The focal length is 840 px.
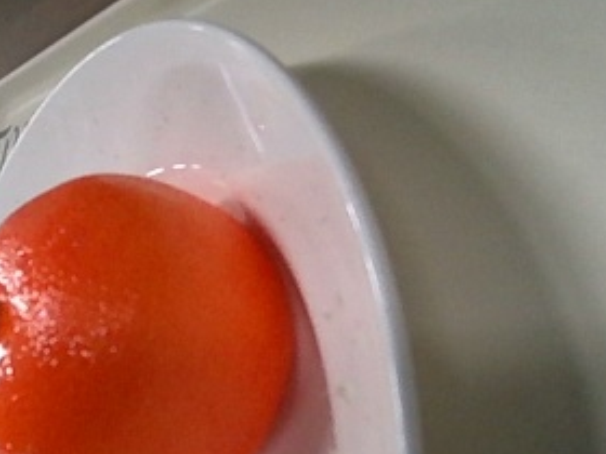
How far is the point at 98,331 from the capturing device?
147 millimetres

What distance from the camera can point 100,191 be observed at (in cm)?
16.4

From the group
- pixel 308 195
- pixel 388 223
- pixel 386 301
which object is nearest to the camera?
pixel 386 301

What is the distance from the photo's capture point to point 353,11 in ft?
0.631

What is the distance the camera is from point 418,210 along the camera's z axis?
6.52 inches

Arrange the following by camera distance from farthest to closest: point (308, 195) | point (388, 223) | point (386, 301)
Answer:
point (388, 223), point (308, 195), point (386, 301)

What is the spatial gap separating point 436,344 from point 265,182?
0.149ft

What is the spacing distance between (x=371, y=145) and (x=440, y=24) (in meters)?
0.028

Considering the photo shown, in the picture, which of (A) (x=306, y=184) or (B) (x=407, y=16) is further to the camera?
(B) (x=407, y=16)

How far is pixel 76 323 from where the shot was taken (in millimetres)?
148

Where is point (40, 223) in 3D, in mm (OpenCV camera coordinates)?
(-52, -1, 161)

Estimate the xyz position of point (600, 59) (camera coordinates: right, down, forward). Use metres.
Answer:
(0.047, -0.027, 0.142)

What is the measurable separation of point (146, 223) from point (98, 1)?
7.56 inches

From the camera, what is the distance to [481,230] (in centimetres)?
15.3

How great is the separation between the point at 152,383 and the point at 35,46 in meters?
0.267

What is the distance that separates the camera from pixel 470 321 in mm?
151

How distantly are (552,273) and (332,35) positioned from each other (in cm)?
8.4

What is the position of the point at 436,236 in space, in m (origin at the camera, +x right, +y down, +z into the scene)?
(0.024, 0.002, 0.161)

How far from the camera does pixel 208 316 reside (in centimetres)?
15.2

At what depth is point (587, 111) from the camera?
0.465 feet

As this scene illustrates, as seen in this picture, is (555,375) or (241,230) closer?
(555,375)

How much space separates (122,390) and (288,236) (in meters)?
0.042

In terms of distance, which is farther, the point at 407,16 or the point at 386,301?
the point at 407,16
